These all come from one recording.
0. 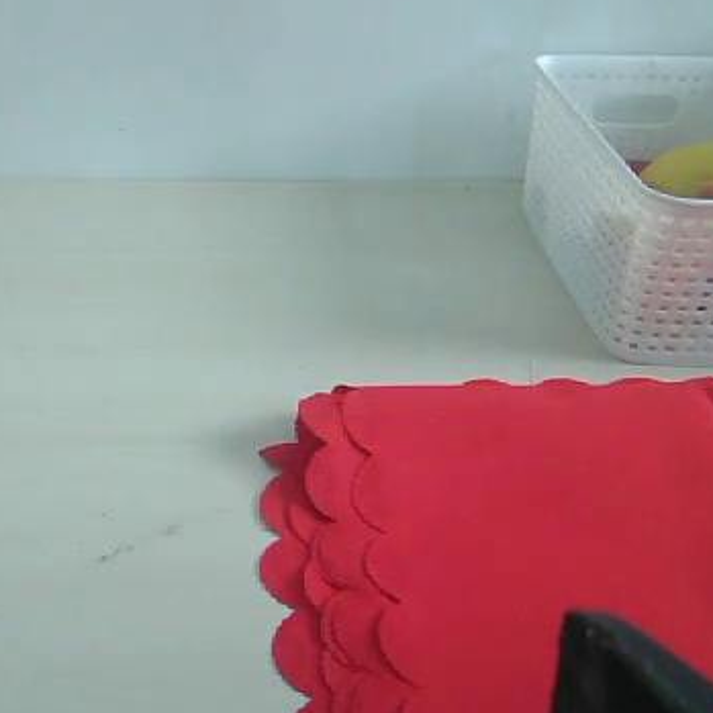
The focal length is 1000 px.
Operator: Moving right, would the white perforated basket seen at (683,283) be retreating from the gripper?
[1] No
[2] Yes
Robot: 2
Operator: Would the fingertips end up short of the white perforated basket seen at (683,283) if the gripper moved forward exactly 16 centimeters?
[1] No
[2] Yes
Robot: 2
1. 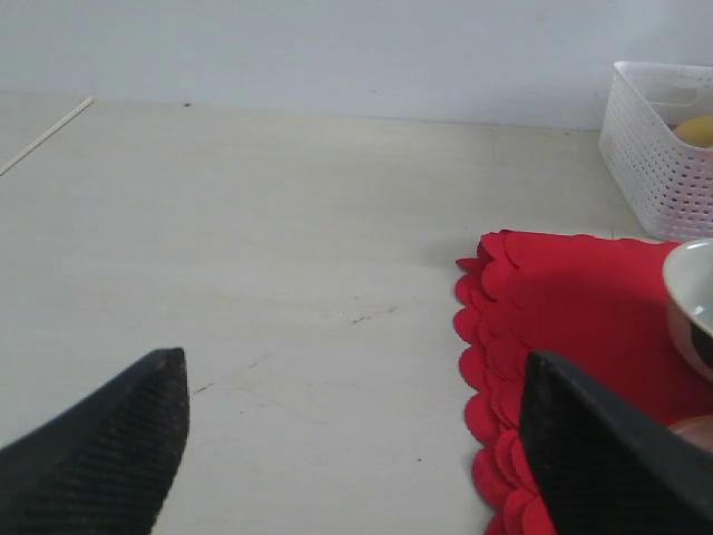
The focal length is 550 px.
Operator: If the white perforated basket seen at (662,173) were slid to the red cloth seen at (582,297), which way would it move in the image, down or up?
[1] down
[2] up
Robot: 1
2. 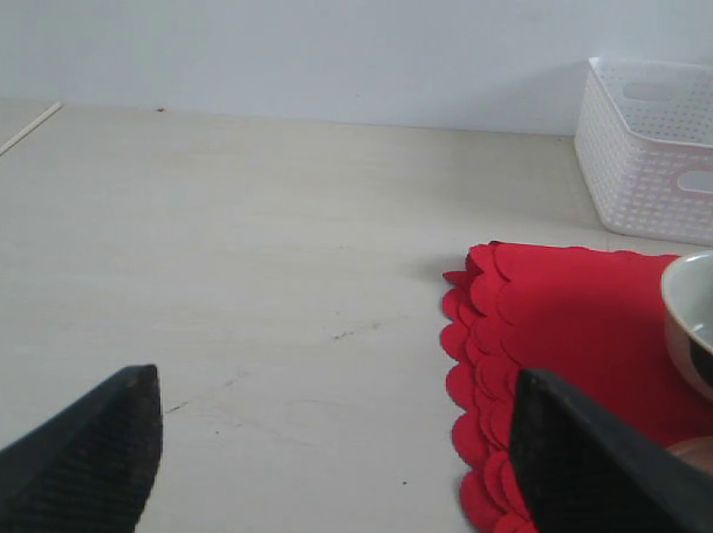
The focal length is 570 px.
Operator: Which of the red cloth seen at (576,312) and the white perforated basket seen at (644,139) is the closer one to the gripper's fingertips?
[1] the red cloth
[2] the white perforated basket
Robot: 1
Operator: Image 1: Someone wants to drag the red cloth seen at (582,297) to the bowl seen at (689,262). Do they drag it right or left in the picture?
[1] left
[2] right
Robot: 2
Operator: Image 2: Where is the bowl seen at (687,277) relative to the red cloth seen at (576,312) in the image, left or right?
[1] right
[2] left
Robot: 1
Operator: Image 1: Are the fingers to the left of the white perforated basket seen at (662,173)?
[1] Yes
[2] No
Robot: 1
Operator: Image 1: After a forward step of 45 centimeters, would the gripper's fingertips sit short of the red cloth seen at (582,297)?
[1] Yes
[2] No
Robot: 2
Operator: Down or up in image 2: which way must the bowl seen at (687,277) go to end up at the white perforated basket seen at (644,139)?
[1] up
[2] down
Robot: 1
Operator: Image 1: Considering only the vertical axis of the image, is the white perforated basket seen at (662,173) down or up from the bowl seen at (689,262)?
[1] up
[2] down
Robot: 1
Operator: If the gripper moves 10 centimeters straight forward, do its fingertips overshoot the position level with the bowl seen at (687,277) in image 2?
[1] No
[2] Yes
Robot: 1
